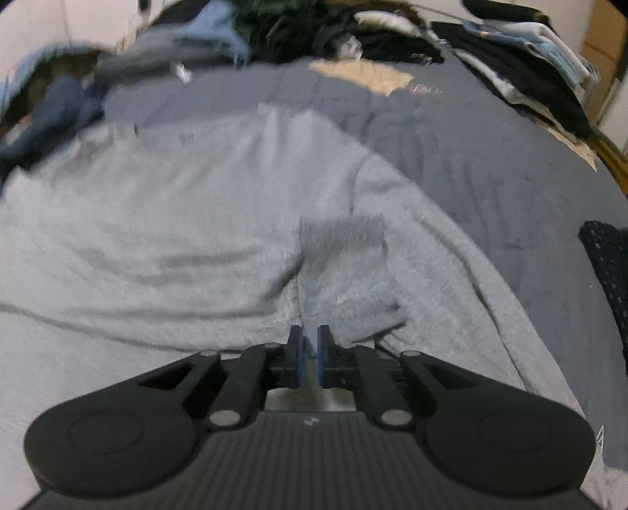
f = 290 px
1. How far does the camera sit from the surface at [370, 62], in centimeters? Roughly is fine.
About 53 centimeters.
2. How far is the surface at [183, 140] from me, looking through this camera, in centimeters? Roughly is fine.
About 29 centimeters.
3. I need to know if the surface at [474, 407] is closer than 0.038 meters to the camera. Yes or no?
No.
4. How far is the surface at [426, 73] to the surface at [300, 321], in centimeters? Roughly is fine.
About 66 centimeters.
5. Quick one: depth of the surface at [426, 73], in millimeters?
About 535 millimeters.
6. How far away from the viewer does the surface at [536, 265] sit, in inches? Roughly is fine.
About 9 inches.
